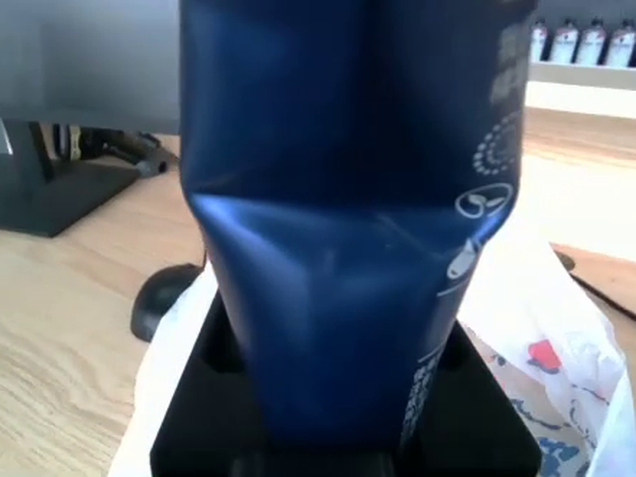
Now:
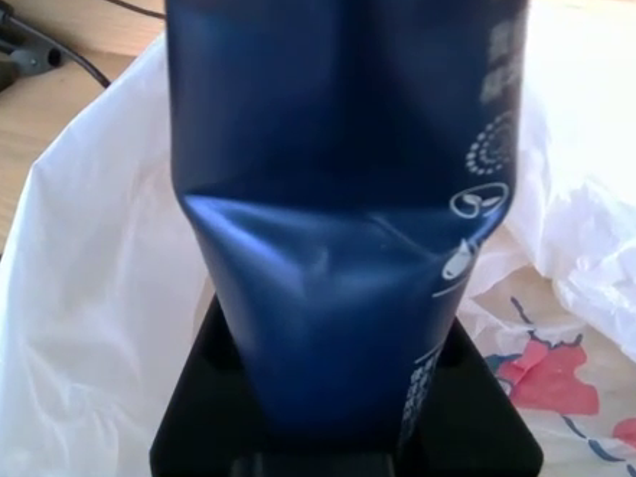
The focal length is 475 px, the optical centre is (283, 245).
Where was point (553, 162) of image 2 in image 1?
hidden
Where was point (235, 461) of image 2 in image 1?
on the gripper
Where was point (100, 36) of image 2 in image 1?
hidden
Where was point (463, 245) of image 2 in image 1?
on the gripper
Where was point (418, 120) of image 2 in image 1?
on the gripper
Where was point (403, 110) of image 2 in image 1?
on the gripper
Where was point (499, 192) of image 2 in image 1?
on the gripper
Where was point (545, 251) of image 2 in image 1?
hidden
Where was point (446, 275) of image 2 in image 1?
on the gripper
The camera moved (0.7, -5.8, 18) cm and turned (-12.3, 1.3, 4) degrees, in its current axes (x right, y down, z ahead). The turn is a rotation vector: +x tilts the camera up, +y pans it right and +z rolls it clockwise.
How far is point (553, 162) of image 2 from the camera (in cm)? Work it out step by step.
In image 1: hidden, so can't triangulate
Estimated depth: about 14.5 cm
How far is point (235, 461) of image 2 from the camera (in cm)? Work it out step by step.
In image 1: it moves with the camera, so can't triangulate
Estimated depth: about 6.5 cm
